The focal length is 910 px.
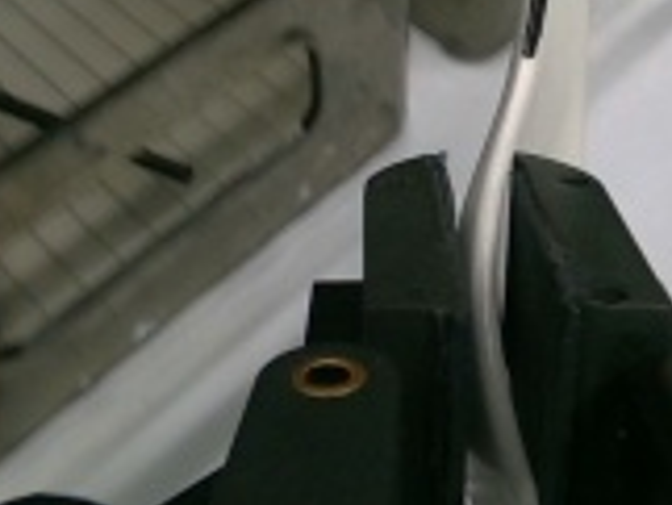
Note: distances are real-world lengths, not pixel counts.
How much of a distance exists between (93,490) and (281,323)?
0.169ft

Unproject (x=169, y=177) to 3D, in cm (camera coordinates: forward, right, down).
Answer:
(22.8, -4.1, -1.9)

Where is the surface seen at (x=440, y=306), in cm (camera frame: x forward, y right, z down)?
(7.8, 0.9, 0.5)

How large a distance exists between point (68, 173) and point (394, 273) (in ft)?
0.278

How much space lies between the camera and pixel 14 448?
0.196 meters

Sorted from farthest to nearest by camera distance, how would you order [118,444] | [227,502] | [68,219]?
[68,219]
[118,444]
[227,502]

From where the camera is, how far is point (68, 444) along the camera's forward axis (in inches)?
7.71

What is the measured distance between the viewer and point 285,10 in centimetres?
16.5

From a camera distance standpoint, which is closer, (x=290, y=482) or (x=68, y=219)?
(x=290, y=482)

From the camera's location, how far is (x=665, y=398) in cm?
6.9

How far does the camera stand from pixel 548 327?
79 mm

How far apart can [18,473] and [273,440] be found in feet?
0.474

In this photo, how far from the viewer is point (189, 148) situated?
23.3cm

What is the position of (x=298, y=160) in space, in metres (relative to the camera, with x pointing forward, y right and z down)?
(0.204, -0.008, -0.021)

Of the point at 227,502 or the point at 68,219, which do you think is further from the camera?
the point at 68,219

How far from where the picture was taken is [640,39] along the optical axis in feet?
0.818

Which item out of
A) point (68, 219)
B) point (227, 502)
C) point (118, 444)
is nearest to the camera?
point (227, 502)

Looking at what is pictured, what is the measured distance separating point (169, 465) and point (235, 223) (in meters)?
0.052

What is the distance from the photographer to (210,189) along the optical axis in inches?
7.42

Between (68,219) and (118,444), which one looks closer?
(118,444)

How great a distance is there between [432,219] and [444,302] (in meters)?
0.016

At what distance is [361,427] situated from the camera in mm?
66

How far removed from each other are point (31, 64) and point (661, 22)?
180mm
